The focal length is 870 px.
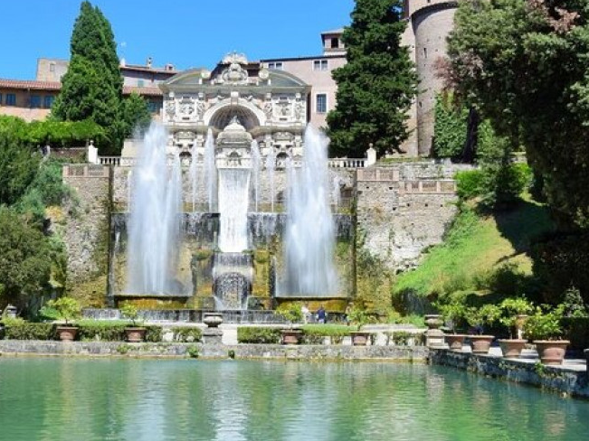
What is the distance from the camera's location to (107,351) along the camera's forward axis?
24.3 meters

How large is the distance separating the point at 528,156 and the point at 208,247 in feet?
69.3

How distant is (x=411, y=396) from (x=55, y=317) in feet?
74.0

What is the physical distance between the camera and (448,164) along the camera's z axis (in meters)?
48.0

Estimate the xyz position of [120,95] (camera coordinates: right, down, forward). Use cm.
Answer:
(-1244, -898, 6231)

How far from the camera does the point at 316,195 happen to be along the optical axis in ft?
146

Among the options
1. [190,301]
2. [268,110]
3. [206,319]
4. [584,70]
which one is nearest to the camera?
[584,70]

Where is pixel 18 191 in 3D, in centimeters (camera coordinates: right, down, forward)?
(-1283, -137, 4010)

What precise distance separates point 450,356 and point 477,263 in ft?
48.6

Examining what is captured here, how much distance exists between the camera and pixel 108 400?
13.9 meters

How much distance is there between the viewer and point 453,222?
42298mm

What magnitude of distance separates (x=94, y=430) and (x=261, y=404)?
3647 mm

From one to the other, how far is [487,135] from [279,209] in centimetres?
1143

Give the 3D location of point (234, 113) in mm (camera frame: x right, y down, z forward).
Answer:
(-4287, -7679, 62726)

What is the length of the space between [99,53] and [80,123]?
6353 millimetres

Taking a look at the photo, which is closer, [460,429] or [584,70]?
[460,429]

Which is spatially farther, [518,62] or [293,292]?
[293,292]

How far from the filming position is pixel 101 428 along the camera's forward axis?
10.9m

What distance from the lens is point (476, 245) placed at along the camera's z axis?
3926 centimetres

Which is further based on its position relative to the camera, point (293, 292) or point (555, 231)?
point (293, 292)

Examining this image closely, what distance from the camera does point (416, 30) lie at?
64.2 m

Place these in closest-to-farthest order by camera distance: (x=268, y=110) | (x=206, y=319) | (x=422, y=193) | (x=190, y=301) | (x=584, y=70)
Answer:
(x=584, y=70) → (x=206, y=319) → (x=190, y=301) → (x=422, y=193) → (x=268, y=110)

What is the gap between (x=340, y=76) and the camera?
52.3m
